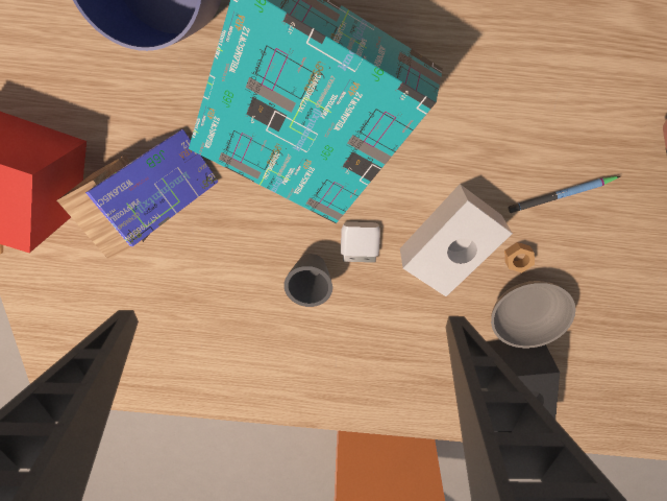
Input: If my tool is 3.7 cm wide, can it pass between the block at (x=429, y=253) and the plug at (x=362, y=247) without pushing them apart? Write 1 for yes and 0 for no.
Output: 0
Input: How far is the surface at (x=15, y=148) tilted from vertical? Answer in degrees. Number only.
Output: 0
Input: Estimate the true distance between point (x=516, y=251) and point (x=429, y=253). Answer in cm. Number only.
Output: 9.5
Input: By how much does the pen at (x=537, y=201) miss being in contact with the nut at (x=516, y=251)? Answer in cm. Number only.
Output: 3.7
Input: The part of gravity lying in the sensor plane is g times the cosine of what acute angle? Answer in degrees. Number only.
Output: 60
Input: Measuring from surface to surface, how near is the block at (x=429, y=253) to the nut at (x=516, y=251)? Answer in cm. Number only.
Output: 3.1
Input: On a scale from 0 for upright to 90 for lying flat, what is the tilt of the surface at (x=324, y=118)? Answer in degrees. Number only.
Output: 65
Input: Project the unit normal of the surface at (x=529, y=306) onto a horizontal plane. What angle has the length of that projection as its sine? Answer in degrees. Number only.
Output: 0
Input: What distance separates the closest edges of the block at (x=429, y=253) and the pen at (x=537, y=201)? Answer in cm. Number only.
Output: 0.7
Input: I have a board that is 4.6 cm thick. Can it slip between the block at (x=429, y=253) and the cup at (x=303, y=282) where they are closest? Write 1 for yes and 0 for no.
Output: 1
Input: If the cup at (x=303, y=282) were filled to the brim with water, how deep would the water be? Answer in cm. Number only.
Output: 3.8
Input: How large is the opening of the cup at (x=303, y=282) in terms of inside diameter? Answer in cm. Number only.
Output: 4.1
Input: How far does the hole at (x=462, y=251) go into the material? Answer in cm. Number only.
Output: 2.3
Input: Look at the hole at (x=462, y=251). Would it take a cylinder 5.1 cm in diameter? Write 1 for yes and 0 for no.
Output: 0
